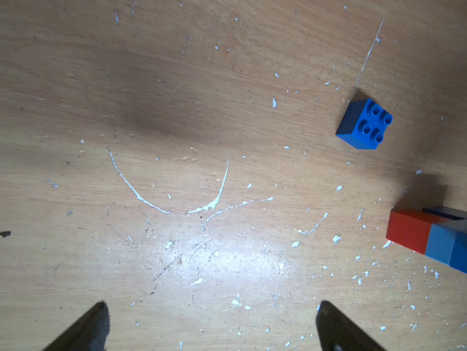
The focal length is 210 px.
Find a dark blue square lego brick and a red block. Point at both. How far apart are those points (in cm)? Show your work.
Dark blue square lego brick: at (365, 122), depth ~ 18.7 cm
Red block: at (409, 224), depth ~ 22.8 cm
Difference across the image ~ 12.0 cm
Depth difference = 22.8 - 18.7 = 4.1 cm
Distance = sqrt(difference across the image**2 + depth difference**2) = sqrt(12.0**2 + 4.1**2) = 12.7 cm
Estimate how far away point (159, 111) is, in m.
0.169
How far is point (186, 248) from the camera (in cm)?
19.8
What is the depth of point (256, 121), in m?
0.187
